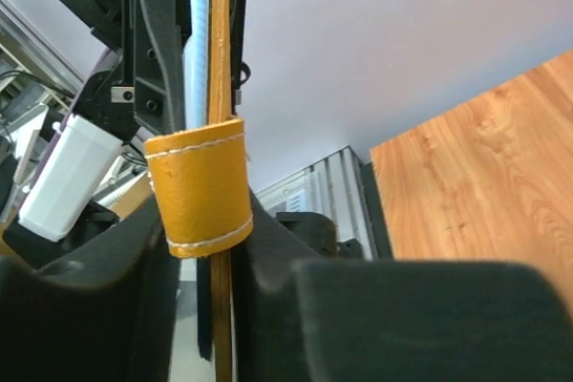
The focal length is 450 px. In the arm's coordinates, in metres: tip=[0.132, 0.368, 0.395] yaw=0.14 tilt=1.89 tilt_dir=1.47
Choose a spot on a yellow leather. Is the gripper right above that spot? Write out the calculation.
Yellow leather: pixel (194, 156)
Spot straight below the gripper: below the picture
Offset right in the picture ≈ 0.024 m
Offset up in the picture ≈ -0.050 m (as if seen from straight overhead; perspective puts the point's pixel above the landing spot)
Picture right, in the arm's axes = (cos(yaw), sin(yaw)) = (cos(0.14), sin(0.14)) = (0.990, 0.140)
Picture up, in the arm's axes = (-sin(yaw), cos(yaw)) = (-0.140, 0.990)
Move = offset right × picture right + offset up × picture up = 0.024 × (0.990, 0.140) + (-0.050) × (-0.140, 0.990) = (0.031, -0.046) m
Target = tip + move = (0.132, 0.368) + (0.031, -0.046) = (0.163, 0.322) m
Length of the move = √(0.031² + (-0.046)²) = 0.055 m
Lined up (within 0.02 m)? 0.055 ≥ 0.02, so no
